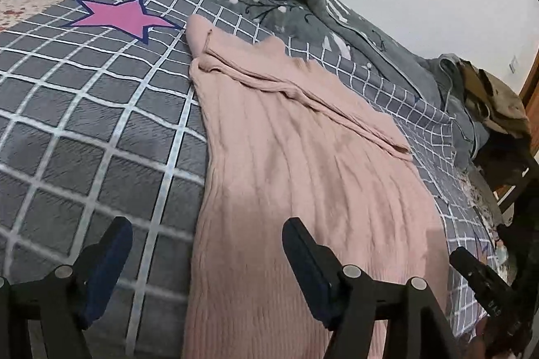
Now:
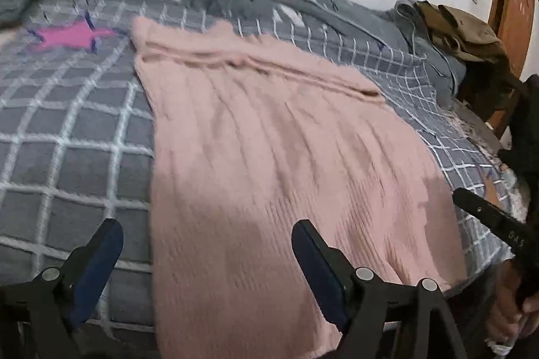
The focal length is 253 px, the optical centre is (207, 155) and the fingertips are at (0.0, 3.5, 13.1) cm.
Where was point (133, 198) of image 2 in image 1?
[179, 228]
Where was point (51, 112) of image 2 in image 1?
[97, 107]
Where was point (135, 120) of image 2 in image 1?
[190, 140]
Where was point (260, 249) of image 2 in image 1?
[286, 298]
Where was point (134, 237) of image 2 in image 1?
[173, 267]
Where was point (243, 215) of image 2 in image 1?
[279, 263]
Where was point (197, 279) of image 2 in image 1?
[226, 316]
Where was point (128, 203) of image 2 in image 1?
[174, 232]
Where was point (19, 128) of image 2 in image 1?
[59, 118]
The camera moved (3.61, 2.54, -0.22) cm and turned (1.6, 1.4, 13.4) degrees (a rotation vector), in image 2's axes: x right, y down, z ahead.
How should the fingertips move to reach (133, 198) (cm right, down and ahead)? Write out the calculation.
Match in image 1: (179, 228)
Lens distortion: small
Corrected for the turn = (179, 228) rotated by (-1.6, -1.4, -13.4) degrees = (191, 241)
Disparity in x = 191 − 133 = 58 px
Pixels from centre = 191 − 207 = -16 px
Depth = (focal length × move right − pixels from centre × move ahead) ÷ disparity = (253 × 3.61 − (-16) × (-0.22)) ÷ 58 = (913.33 − 3.52) ÷ 58 = 909.81 ÷ 58 = 15.7 cm
Right of the camera ≈ -4.8 cm
Down from the camera ≈ 2.8 cm
Offset = (right, down, depth) − fingertips = (-4.8, 2.8, 15.7) − (0.0, 3.5, 13.1) = (-4.8, -0.7, 2.6) cm
Between the fingers? no
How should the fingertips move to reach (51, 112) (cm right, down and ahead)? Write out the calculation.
Match in image 1: (97, 107)
Lens distortion: too large to triangulate
Depth ≈ 17.7 cm
Right of the camera ≈ -12.8 cm
Down from the camera ≈ -3.5 cm
Offset = (right, down, depth) − fingertips = (-12.8, -3.5, 17.7) − (0.0, 3.5, 13.1) = (-12.8, -7.0, 4.6) cm
Between the fingers? no
